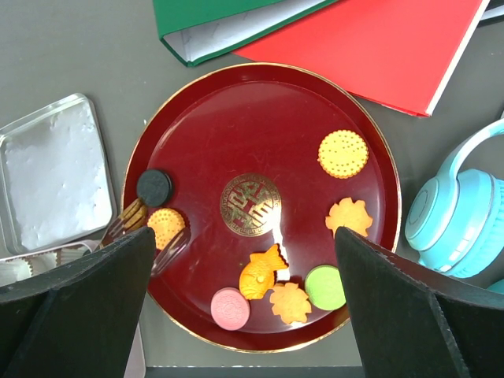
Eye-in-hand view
Would turning the camera right swing it toward or away from the red folder at pixel x=378, y=48?
Answer: toward
If this photo were flipped top-to-bottom, would the red folder at pixel x=378, y=48 appear to the right or left of the cookies at pixel x=290, y=302?
Answer: right
